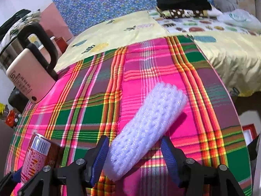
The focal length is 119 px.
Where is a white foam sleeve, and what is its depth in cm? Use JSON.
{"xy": [146, 129], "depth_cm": 11.1}
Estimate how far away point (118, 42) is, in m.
0.53
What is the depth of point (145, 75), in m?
0.20
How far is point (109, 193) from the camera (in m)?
0.11
